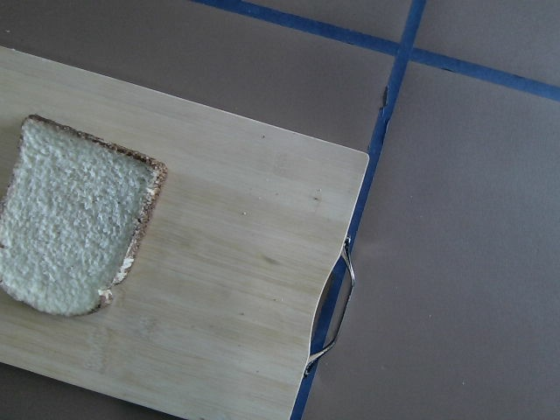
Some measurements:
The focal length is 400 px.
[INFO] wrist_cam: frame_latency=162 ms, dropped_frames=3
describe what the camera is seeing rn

A slice of bread lies on a light wooden cutting board with a metal handle, set on a grey-brown surface marked with crossing blue tape.

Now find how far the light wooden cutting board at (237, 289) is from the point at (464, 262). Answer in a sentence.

In the real scene, the point at (464, 262) and the light wooden cutting board at (237, 289) are separated by 181 mm, point to point.

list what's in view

A slice of bread, a light wooden board with a metal handle, and blue tape strips on a grey-brown surface.

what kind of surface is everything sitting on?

Flat grey-brown surface with blue tape lines.

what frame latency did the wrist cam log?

The logged frame latency is 162 ms.

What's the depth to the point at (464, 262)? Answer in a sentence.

Looking through the camera, the point at (464, 262) is about 323 mm away.

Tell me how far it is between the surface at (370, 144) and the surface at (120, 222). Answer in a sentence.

The surface at (120, 222) lies at a distance from the surface at (370, 144) of about 205 mm.

